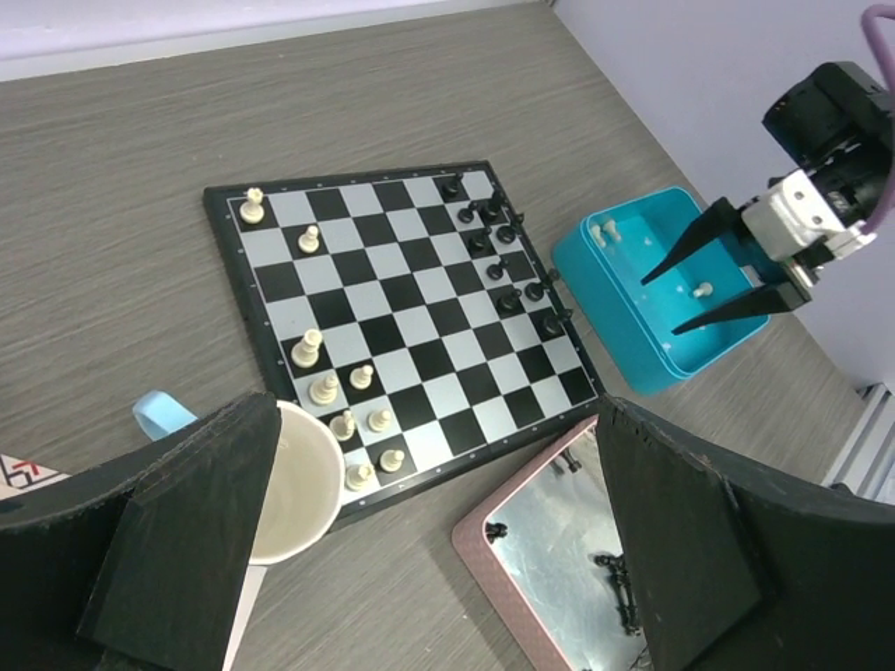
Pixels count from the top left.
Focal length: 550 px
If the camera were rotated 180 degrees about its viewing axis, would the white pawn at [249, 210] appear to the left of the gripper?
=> No
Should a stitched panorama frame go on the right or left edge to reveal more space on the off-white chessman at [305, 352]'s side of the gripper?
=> Left
